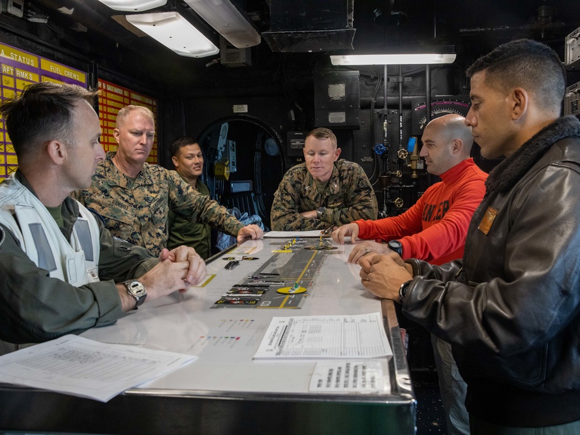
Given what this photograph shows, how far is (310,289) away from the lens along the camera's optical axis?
6.25 feet

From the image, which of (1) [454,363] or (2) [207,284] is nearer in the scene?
(2) [207,284]

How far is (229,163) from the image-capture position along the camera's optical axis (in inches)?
318

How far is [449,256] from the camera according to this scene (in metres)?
2.72

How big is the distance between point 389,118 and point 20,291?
554cm

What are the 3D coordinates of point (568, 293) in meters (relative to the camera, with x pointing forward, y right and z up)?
(1.15, 0.64, -0.17)

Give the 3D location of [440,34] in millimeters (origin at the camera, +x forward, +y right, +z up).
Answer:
(6181, 1869, 2285)

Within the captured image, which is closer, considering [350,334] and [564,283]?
[564,283]

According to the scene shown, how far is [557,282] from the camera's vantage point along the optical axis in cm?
113

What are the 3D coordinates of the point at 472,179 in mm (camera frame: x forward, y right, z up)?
(2705, 991, 210)

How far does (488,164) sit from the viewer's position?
19.3ft

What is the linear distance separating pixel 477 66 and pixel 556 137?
368 mm

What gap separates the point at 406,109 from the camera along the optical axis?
6294 mm

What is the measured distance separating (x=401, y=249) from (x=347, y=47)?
254 cm

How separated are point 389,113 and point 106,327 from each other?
533 centimetres

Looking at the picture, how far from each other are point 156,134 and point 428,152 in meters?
4.55

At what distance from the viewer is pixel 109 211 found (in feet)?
10.1

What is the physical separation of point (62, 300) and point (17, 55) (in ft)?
9.81

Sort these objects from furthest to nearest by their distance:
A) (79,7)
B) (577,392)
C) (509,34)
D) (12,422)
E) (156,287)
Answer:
1. (509,34)
2. (79,7)
3. (156,287)
4. (577,392)
5. (12,422)

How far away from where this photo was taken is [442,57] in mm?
5198

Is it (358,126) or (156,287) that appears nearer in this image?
(156,287)

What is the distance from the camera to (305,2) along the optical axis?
3929 mm

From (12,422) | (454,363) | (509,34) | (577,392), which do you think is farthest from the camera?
(509,34)
